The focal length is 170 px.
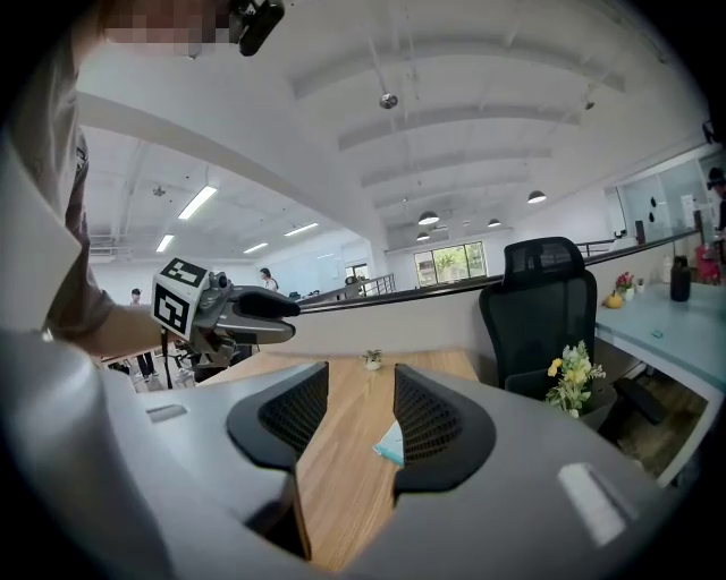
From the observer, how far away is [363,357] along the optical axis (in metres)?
0.660

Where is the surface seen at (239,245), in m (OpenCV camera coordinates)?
(-4.656, -1.446, 5.668)

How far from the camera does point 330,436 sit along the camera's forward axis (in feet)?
1.137

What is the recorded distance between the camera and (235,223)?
4518mm

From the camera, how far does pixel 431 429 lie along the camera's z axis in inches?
2.47

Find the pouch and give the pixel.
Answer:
(389,445)

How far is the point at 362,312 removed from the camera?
31.62 inches

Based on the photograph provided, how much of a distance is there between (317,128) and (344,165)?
1147 mm

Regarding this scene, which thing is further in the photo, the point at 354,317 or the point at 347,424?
the point at 354,317

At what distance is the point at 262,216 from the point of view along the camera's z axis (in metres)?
4.726

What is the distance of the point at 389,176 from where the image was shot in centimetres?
406.4

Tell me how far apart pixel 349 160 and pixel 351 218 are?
1420mm

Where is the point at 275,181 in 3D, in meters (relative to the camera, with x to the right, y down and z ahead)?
(-0.832, -0.973, 1.402)

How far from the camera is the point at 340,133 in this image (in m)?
2.542

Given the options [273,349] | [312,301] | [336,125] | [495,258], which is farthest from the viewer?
[495,258]

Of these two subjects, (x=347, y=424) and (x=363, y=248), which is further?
(x=363, y=248)

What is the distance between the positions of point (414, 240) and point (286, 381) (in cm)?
716.8

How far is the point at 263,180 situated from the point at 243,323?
5.600 feet
